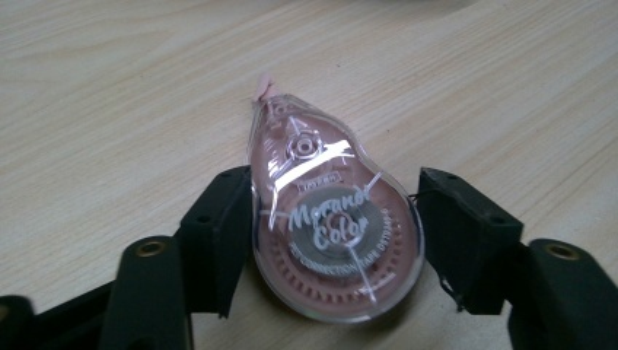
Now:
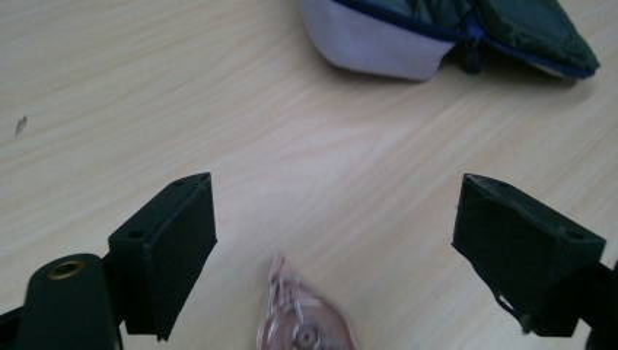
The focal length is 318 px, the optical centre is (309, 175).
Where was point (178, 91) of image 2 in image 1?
out of view
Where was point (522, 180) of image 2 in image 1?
[333, 94]
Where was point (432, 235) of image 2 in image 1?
[172, 156]
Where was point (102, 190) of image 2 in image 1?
out of view
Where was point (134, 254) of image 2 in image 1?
on the gripper
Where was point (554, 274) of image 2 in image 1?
on the gripper
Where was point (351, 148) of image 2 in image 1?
[121, 49]
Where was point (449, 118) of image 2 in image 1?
[270, 21]
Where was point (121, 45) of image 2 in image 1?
out of view
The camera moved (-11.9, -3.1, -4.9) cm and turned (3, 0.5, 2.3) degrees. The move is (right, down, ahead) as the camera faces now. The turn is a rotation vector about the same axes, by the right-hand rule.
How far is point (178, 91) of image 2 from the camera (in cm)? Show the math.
Same point in image 1: out of view, so can't triangulate
Estimated depth ≈ 22.7 cm
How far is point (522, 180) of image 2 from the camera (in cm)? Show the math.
Same point in image 1: (333, 94)
Lens distortion: small
With the camera's turn undone = (333, 94) rotated by (-3, -0.5, -2.3) degrees = (327, 111)
Disparity in x = 327 − 522 = -195 px
Pixels from centre = 327 − 309 = 18 px
Depth = (focal length × move right − pixels from centre × move ahead) / disparity = (318 × (-11.9) − 18 × (-4.9)) / (-195) = (-3784.2 − (-88.2)) / (-195) = -3696 / (-195) = 19.0 cm
